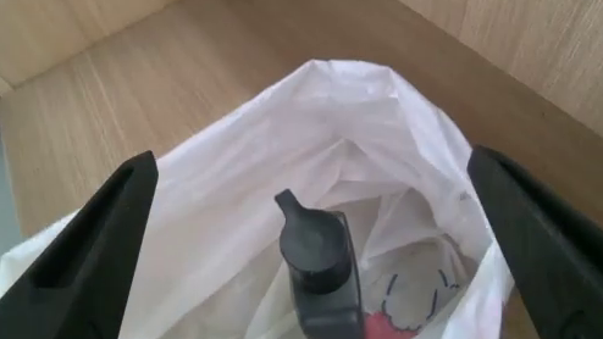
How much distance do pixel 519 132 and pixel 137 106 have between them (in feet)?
1.30

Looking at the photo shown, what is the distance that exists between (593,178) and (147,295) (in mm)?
352

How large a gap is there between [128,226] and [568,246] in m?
0.10

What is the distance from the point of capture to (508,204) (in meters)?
0.10

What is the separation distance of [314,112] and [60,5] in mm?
390

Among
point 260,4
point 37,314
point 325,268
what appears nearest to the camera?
point 37,314

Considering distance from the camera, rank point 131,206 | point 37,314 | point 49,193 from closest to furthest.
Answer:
point 37,314, point 131,206, point 49,193

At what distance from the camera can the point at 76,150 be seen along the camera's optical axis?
426mm

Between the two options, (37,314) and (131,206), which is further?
(131,206)

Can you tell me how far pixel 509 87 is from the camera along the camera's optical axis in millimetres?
392

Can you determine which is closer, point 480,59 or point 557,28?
point 557,28

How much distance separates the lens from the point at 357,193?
29.8cm

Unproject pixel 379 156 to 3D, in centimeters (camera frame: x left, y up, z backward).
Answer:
(-5.1, 0.8, -26.8)

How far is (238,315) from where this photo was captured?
0.28m

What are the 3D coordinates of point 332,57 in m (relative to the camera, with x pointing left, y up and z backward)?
(-0.034, 0.126, -0.455)

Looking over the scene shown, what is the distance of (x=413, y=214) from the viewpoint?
0.30 metres

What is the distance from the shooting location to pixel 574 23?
11.73 inches

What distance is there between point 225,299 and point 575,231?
240 mm

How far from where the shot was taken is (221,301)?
28.2cm

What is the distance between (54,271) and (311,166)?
21.1 cm

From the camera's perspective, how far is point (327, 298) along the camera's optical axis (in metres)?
0.19

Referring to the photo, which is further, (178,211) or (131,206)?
(178,211)

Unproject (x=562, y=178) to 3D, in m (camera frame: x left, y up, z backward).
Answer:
(-0.212, -0.008, -0.335)
